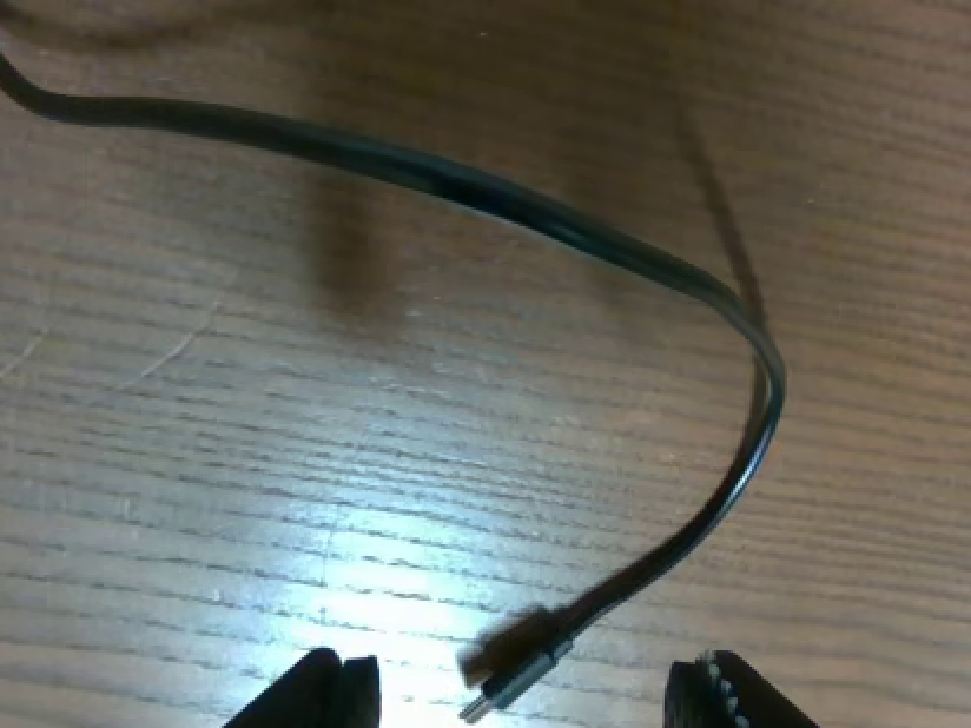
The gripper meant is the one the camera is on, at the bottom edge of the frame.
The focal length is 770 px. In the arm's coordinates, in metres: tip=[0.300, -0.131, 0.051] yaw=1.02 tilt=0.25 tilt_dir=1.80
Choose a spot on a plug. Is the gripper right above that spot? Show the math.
Plug: at (522, 651)
Where the gripper would land: (464, 507)
Gap right in the picture ≈ 0.012 m
Gap up in the picture ≈ -0.035 m
Picture right, in the arm's axes = (cos(yaw), sin(yaw)) = (cos(1.02), sin(1.02)) = (0.523, 0.852)
Picture up, in the arm's axes = (-sin(yaw), cos(yaw)) = (-0.852, 0.523)
Move = gap right × picture right + gap up × picture up = 0.012 × (0.523, 0.852) + (-0.035) × (-0.852, 0.523) = (0.036, -0.008) m
New position = tip + move = (0.300, -0.131) + (0.036, -0.008) = (0.336, -0.139) m
Length of the move = √(0.036² + (-0.008)²) = 0.037 m
Lined up (within 0.02 m)? 0.037 ≥ 0.02, so no
